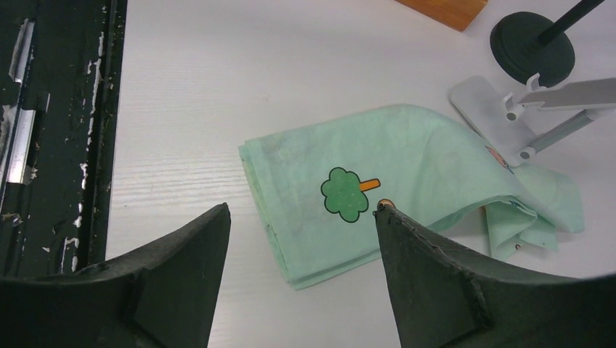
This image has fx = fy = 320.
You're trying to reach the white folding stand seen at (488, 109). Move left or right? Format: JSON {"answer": "right"}
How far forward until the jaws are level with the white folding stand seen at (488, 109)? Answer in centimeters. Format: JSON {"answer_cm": 20.7}
